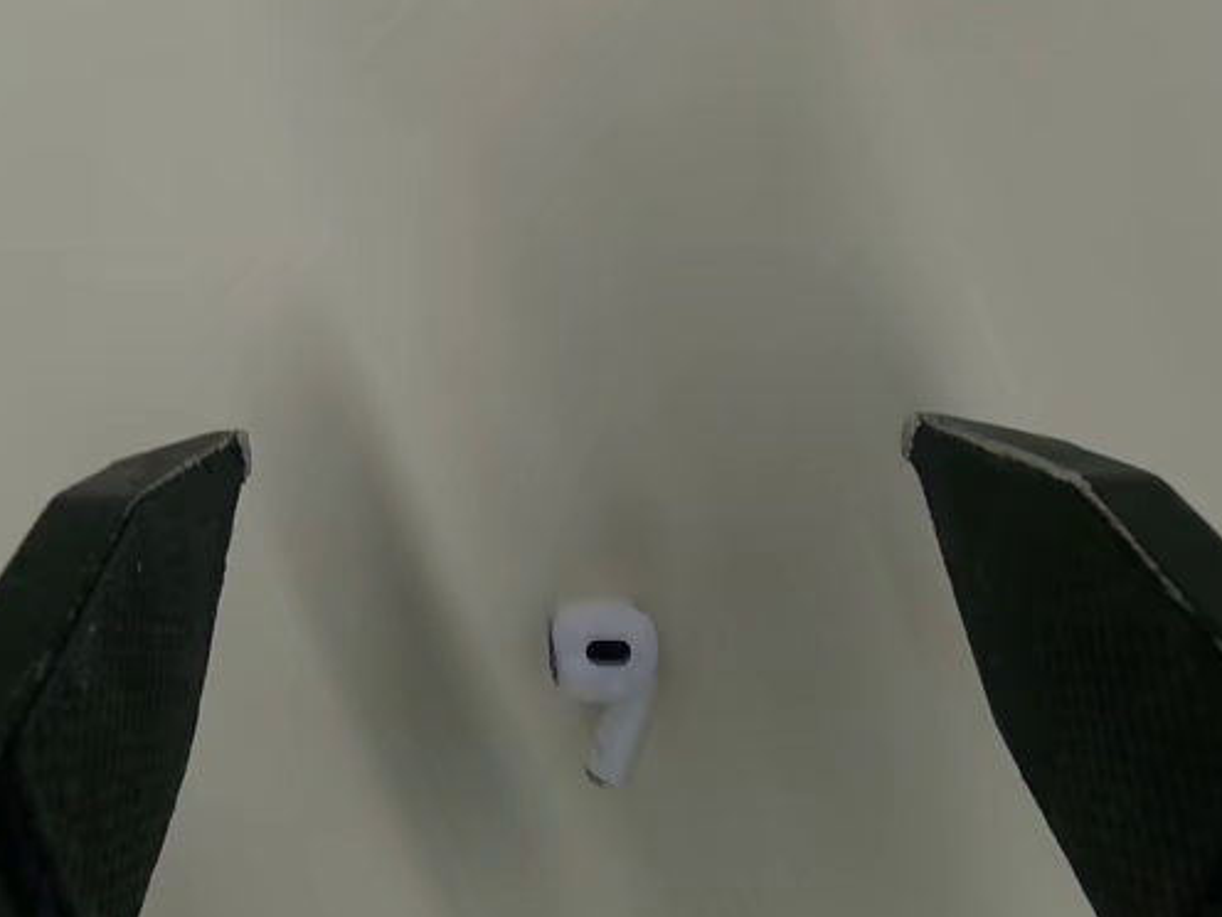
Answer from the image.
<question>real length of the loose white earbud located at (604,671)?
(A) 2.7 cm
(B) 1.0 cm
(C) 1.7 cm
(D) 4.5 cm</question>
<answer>A</answer>
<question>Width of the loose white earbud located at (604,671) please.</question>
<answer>1.3 cm.</answer>
